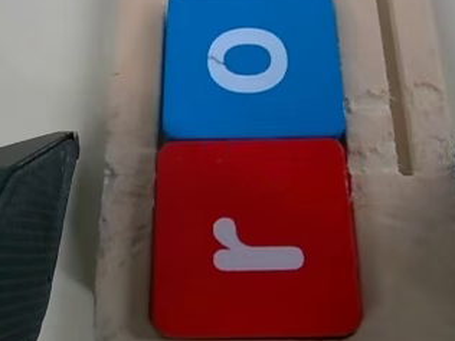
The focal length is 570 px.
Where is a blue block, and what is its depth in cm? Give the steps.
Position in the image: (251, 66)
Edge pixels: (164, 63), (338, 61)
Apparent size = √((338 - 164)² + (63 - 61)²) = 174 px
Actual size ≈ 3.0 cm
Depth = focal length · actual size / apparent size = 570 · 3.0 / 174 = 9.8 cm
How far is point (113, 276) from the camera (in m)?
0.088
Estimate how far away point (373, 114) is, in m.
0.098
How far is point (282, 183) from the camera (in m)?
0.088
